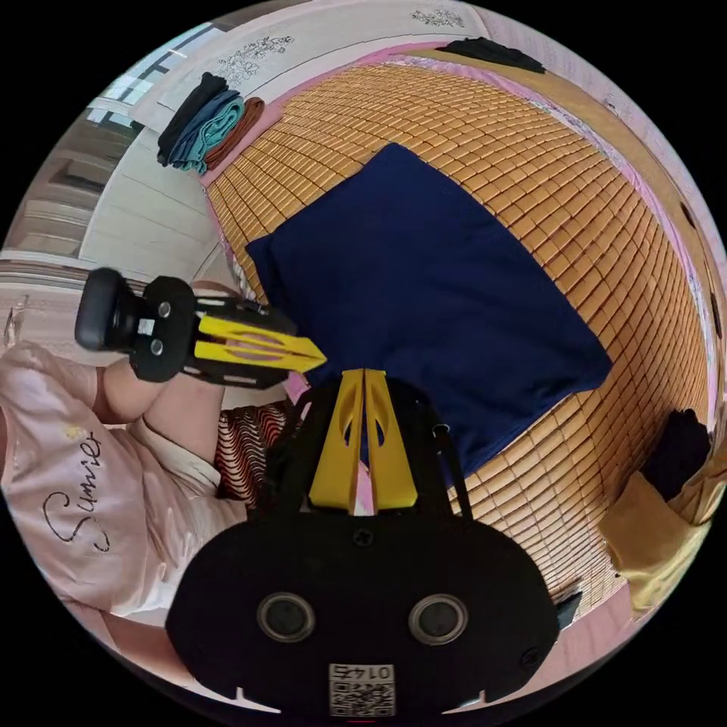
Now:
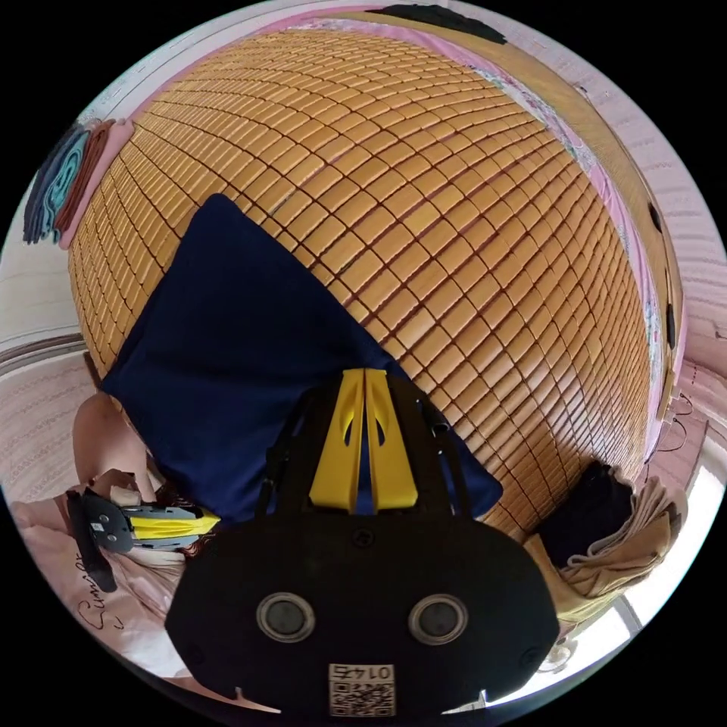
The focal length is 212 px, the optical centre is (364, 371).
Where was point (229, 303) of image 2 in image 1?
[412, 191]
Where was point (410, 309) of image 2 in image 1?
[506, 208]
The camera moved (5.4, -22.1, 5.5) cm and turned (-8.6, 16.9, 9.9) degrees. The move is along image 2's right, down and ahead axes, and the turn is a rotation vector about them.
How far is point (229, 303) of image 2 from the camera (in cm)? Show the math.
Match in image 1: (412, 191)
Lens distortion: too large to triangulate
Depth by eye ≈ 12.7 cm
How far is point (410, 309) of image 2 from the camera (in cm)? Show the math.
Match in image 1: (506, 208)
Lens distortion: too large to triangulate
Depth by eye ≈ 13.9 cm
